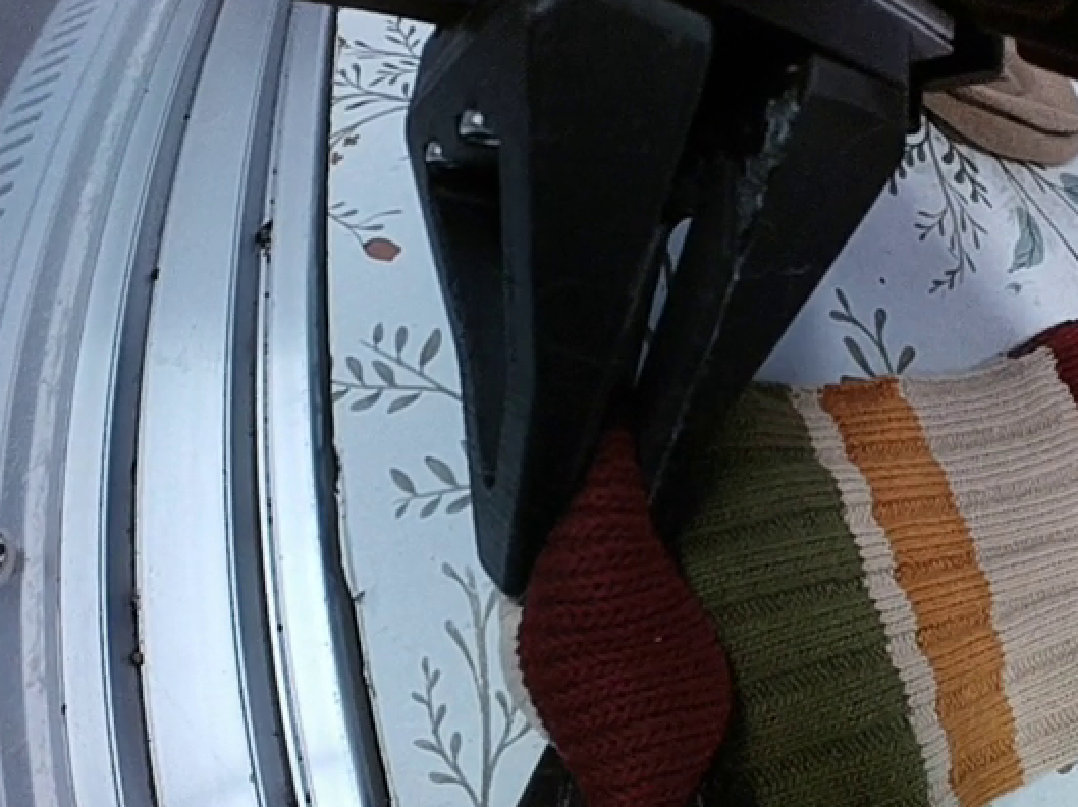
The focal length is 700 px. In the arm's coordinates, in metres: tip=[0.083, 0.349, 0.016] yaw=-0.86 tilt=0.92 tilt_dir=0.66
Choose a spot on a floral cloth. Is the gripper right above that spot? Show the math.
Floral cloth: at (981, 249)
Where the gripper would land: (630, 763)
Gap right in the image ≈ 0.089 m
Gap up in the image ≈ 0.109 m
Image right, in the arm's axes = (cos(yaw), sin(yaw)) = (cos(-0.86), sin(-0.86)) = (0.652, -0.758)
Image up, in the arm's axes = (-sin(yaw), cos(yaw)) = (0.758, 0.652)
Move = gap right · image right + gap up · image up = 0.089 · (0.652, -0.758) + 0.109 · (0.758, 0.652) = (0.141, 0.004) m
Goal = tip + move = (0.083, 0.349) + (0.141, 0.004) = (0.224, 0.353) m
Length of the move = √(0.141² + 0.004²) = 0.141 m
Lined up (within 0.02 m)? 0.141 ≥ 0.02, so no
